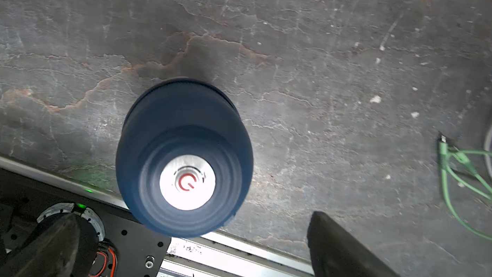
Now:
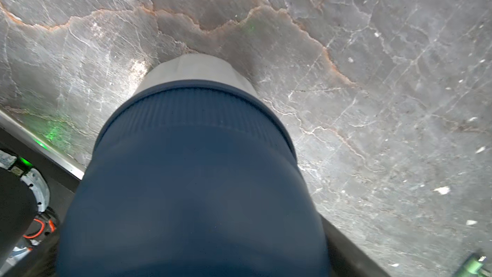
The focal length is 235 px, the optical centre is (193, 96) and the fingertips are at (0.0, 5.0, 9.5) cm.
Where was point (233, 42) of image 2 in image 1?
[185, 64]
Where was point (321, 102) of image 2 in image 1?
[257, 76]
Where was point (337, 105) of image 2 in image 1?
[268, 74]
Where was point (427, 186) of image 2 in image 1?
[363, 101]
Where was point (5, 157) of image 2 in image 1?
[67, 205]
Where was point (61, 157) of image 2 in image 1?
[104, 193]
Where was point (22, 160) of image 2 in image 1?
[79, 205]
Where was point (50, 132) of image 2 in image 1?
[92, 177]
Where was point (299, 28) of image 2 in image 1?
[219, 39]
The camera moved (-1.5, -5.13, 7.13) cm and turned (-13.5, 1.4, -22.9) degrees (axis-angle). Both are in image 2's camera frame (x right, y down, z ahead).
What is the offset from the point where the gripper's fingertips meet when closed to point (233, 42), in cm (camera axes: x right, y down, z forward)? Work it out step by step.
Same point in image 1: (185, 64)
Lens distortion: small
Without the rotation = (185, 64) rotated by (13.5, -1.4, 22.9) degrees = (204, 4)
Disparity in y = 4 − 42 = -38 px
Pixels from centre = 4 − 96 = -92 px
Depth = (focal length × move down − pixels from centre × move ahead) ÷ disparity = (235 × (-5.13) − (-92) × 7.13) ÷ (-38) = (-1205.55 − (-655.96)) ÷ (-38) = -549.59 ÷ (-38) = 14.5 cm
Right of the camera ≈ 2.5 cm
Down from the camera ≈ -3.1 cm
From the fingertips = (right, down, depth) − fingertips = (2.5, -3.1, 14.5) − (0.0, 5.0, 9.5) = (2.5, -8.1, 5.0) cm
Would closing now pinch that exact spot? no
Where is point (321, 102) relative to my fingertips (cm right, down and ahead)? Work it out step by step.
Same point in image 1: (257, 76)
Lens distortion: small
Without the rotation = (257, 76) rotated by (13.5, -1.4, 22.9) degrees = (267, 47)
Disparity in y = 47 − 102 = -55 px
Pixels from centre = 47 − 96 = -49 px
Depth = (focal length × move down − pixels from centre × move ahead) ÷ disparity = (235 × (-5.13) − (-49) × 7.13) ÷ (-55) = (-1205.55 − (-349.37)) ÷ (-55) = -856.18 ÷ (-55) = 15.6 cm
Right of the camera = (x − centre x) × depth ÷ focal length = (321 − 193) × 15.6 ÷ 235 = 8.5 cm
Down from the camera = (y − centre y) × depth ÷ focal length = (102 − 96) × 15.6 ÷ 235 = 0.4 cm
From the fingertips = (right, down, depth) − fingertips = (8.5, 0.4, 15.6) − (0.0, 5.0, 9.5) = (8.5, -4.6, 6.1) cm
Would closing now pinch that exact spot? no
